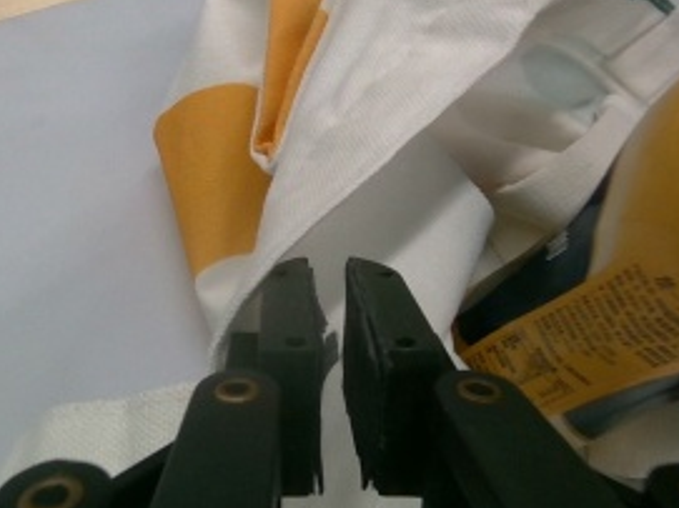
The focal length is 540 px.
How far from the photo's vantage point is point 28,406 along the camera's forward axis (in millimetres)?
156

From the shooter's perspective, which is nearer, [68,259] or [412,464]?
[412,464]

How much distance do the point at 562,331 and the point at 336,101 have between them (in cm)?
7.5

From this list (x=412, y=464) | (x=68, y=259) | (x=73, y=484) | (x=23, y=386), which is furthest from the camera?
(x=68, y=259)

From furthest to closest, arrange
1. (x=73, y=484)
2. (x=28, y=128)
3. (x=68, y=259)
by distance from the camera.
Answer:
1. (x=28, y=128)
2. (x=68, y=259)
3. (x=73, y=484)

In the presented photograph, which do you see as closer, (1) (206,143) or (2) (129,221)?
(1) (206,143)

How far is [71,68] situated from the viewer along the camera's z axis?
226 mm

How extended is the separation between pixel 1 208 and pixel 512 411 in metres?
0.190

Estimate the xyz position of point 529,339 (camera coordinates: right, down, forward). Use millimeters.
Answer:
(47, 22, 142)

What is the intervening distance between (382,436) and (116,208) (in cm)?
15.7

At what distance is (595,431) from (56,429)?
0.492 ft

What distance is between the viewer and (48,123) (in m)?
0.209

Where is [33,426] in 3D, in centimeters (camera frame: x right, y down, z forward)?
(-9.3, 5.3, 15.4)

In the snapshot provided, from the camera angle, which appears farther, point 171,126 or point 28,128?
point 28,128

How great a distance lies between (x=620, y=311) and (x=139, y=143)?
0.179 m

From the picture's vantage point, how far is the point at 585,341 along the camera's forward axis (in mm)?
127

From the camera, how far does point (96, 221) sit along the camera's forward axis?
19.3 centimetres

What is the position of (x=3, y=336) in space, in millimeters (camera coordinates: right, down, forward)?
(-110, 27, 164)

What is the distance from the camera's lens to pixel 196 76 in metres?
0.180

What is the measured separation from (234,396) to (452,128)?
137mm

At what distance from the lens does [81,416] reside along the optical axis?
0.510ft

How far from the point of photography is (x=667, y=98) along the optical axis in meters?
0.106

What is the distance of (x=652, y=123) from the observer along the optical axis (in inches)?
4.18
